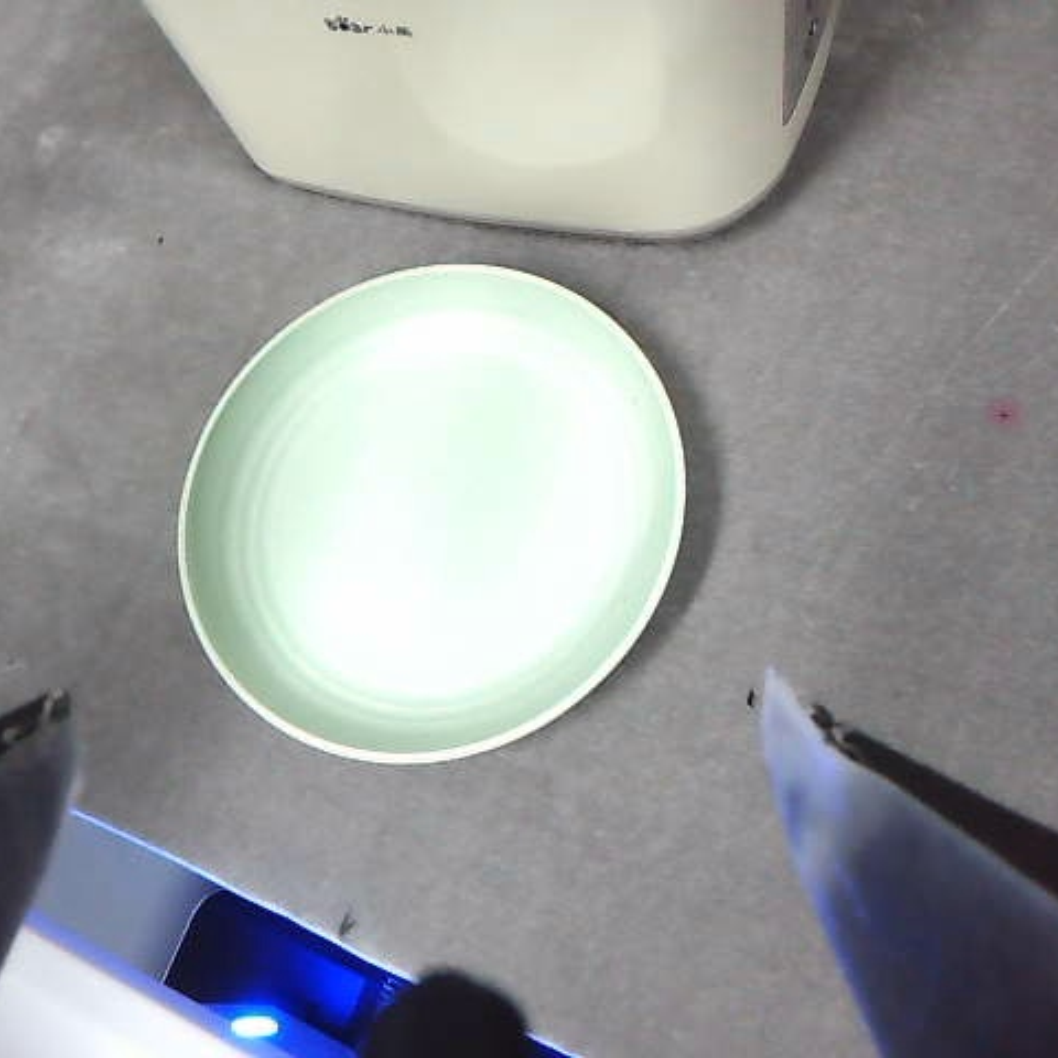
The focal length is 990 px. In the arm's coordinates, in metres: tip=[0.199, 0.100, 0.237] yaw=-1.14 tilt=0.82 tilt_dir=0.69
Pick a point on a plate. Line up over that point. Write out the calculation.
Plate: pixel (435, 494)
Where the gripper would land: (602, 866)
Error right in the picture ~ -0.057 m
Error up in the picture ~ 0.140 m
Picture right, in the arm's axes = (cos(yaw), sin(yaw)) = (cos(-1.14), sin(-1.14)) = (0.418, -0.909)
Picture up, in the arm's axes = (-sin(yaw), cos(yaw)) = (0.909, 0.418)
Move = error right * picture right + error up * picture up = -0.057 * (0.418, -0.909) + 0.140 * (0.909, 0.418) = (0.103, 0.110) m
Target = tip + move = (0.199, 0.100) + (0.103, 0.110) = (0.302, 0.210) m
Distance to move = sqrt(0.103**2 + 0.110**2) = 0.151 m
Lined up to begin with (within 0.02 m)? 0.151 >= 0.02, so no
